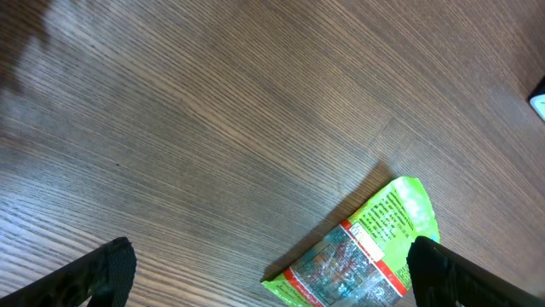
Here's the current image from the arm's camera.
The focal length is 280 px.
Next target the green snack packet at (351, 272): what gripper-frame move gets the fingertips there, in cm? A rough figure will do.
8 centimetres right, 15 centimetres down and 12 centimetres forward
